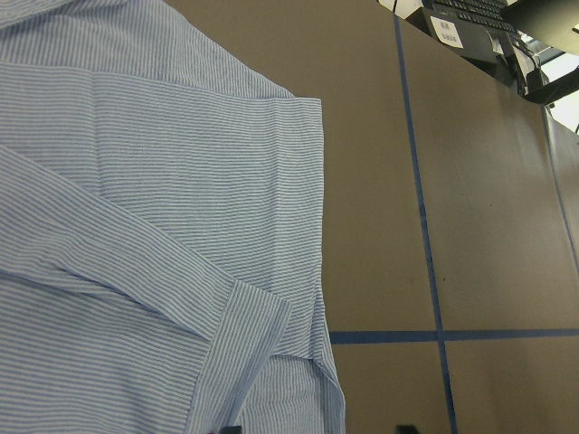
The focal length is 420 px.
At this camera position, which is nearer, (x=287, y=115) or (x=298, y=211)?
(x=298, y=211)

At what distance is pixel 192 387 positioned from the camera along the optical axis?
252mm

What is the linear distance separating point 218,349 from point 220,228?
0.08 meters

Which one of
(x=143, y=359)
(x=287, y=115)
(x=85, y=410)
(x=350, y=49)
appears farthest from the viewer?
(x=350, y=49)

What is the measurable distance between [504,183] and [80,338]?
576 mm

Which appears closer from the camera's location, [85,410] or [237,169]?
[85,410]

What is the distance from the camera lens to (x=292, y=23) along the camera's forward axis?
413 millimetres

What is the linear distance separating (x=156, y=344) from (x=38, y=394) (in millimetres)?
62

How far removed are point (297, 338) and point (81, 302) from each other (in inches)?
5.85

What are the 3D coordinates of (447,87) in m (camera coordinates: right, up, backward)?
(0.216, 0.181, -0.576)

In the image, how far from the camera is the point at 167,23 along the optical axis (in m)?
0.31

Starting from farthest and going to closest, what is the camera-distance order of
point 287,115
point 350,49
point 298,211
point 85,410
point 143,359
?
point 350,49 > point 287,115 > point 298,211 > point 143,359 > point 85,410

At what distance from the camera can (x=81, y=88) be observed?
26.2 centimetres

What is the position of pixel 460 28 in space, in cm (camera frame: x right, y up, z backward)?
(30.7, 34.3, -75.4)

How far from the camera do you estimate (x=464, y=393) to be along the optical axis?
41.6 centimetres

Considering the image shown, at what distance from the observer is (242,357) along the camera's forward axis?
27.9 centimetres

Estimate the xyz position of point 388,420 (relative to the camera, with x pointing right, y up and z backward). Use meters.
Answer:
(0.081, -0.166, -0.346)

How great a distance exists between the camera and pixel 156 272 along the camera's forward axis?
260mm

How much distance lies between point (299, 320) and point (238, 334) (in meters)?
0.05

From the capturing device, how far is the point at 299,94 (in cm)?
39.2

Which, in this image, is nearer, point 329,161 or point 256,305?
point 256,305

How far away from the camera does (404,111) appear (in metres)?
0.49

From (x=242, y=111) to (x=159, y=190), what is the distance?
0.344 ft
